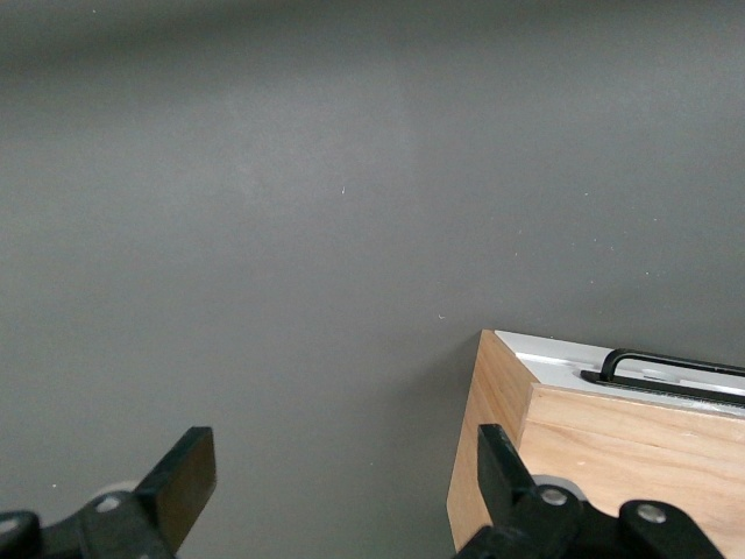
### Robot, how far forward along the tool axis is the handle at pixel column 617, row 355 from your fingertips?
Approximately 10.6 inches

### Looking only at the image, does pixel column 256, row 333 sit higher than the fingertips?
Yes

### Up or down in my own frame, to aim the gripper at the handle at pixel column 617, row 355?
Down

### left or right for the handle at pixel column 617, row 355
Right

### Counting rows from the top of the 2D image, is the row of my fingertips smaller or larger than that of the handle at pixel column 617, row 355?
Larger

